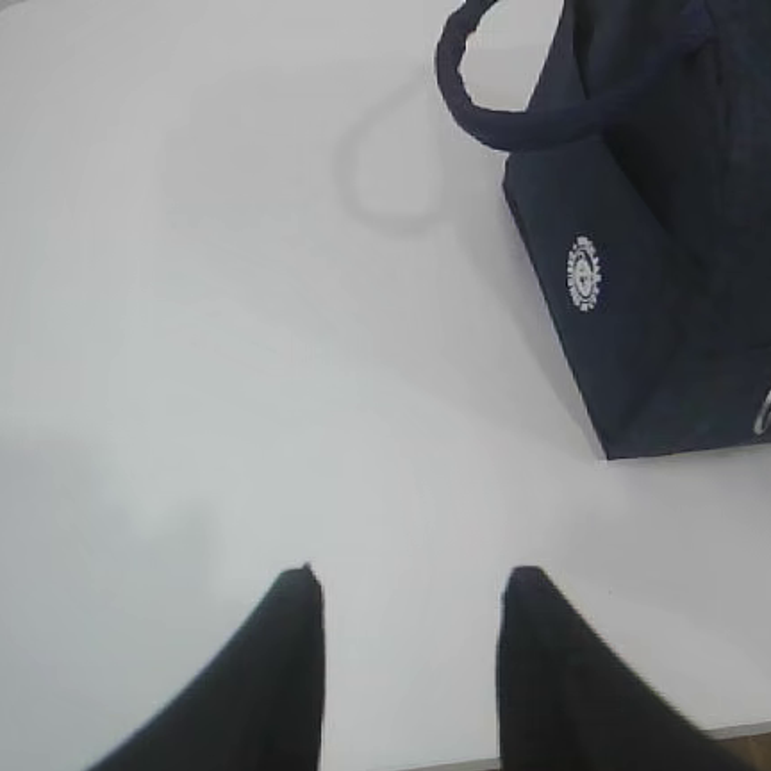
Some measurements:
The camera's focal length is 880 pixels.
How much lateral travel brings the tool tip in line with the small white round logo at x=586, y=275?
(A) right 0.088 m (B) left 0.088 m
A

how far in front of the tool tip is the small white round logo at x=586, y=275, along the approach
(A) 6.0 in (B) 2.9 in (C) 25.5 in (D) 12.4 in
D

